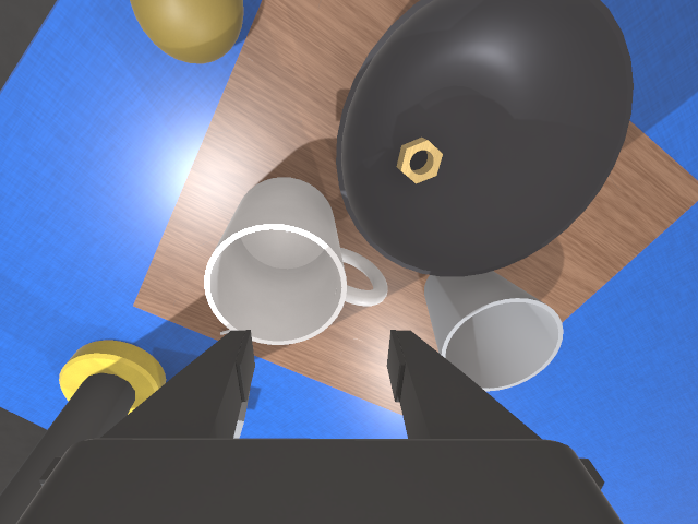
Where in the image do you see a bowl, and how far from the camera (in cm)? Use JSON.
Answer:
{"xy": [493, 123], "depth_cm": 25.0}

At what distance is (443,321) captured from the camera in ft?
0.818

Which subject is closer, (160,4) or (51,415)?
(160,4)

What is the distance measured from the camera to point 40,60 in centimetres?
20.2

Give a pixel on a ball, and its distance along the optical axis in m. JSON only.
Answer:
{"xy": [191, 26], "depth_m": 0.162}

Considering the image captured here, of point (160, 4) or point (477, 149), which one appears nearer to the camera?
point (160, 4)

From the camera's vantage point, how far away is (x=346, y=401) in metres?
0.372

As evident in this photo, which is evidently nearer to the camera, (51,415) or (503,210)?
(503,210)

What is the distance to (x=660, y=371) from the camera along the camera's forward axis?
396mm

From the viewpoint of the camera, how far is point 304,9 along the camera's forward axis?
208mm

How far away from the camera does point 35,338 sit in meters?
0.294

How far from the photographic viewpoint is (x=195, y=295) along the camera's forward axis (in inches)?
11.46

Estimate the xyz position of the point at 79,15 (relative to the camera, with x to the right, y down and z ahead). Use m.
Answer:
(-0.162, -0.148, 0.194)

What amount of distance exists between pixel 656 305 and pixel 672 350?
0.073 metres

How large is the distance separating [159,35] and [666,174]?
362 mm

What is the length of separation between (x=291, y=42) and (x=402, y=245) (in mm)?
151

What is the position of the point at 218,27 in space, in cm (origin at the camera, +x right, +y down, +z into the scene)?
(-6.6, -11.8, 16.9)

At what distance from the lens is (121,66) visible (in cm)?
20.9

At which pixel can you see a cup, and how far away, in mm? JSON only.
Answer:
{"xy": [493, 332], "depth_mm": 297}

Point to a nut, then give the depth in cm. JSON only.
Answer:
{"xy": [429, 165], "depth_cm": 24.9}

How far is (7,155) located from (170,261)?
129 millimetres

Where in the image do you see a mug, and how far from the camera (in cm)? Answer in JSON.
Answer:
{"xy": [285, 265], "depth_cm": 28.3}
